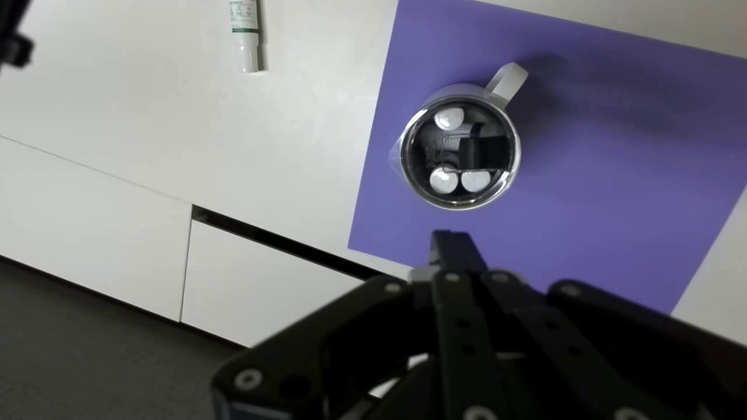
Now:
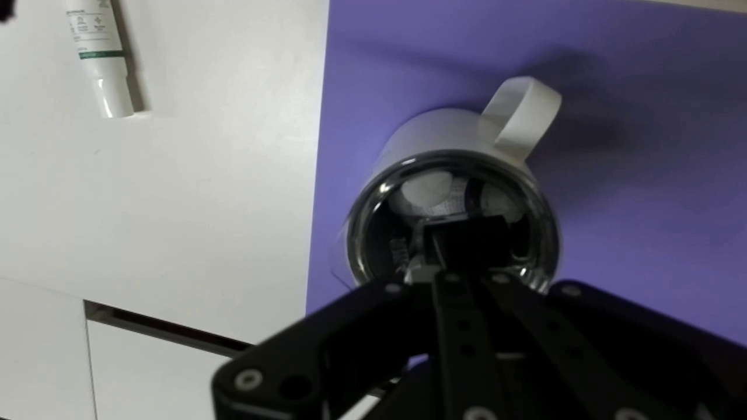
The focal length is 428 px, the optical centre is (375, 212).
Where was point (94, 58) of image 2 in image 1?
[241, 32]
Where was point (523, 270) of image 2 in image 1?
[498, 169]
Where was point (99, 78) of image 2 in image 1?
[242, 45]
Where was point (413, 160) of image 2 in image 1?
[442, 99]
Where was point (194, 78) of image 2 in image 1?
[300, 51]
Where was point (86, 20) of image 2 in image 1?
[242, 8]
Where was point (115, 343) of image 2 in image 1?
[209, 240]
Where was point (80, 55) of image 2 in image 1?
[233, 29]
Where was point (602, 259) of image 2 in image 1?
[558, 195]
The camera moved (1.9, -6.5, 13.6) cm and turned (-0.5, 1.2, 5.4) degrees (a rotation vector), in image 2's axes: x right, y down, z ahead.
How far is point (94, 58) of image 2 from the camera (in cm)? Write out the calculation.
Match in image 1: (241, 32)
Lens distortion: small
Without the rotation = (241, 32) rotated by (0.5, -1.2, -5.4) degrees = (214, 40)
Shift in x = 214 - 94 = 120 px
Pixels from centre = 214 - 375 = -161 px
Depth = (focal length * move right - pixels from centre * move ahead) / shift = (428 * 1.9 - (-161) * 13.6) / 120 = (813.2 - (-2189.6)) / 120 = 3002.8 / 120 = 25.0 cm
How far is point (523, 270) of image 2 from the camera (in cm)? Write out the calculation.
Match in image 1: (498, 169)
Lens distortion: small
Without the rotation = (498, 169) rotated by (0.5, -1.2, -5.4) degrees = (484, 155)
Shift in y = 155 - 270 = -115 px
Pixels from centre = 155 - 212 = -57 px
Depth = (focal length * move down - pixels from centre * move ahead) / shift = (428 * (-6.5) - (-57) * 13.6) / (-115) = (-2782 - (-775.2)) / (-115) = -2006.8 / (-115) = 17.5 cm
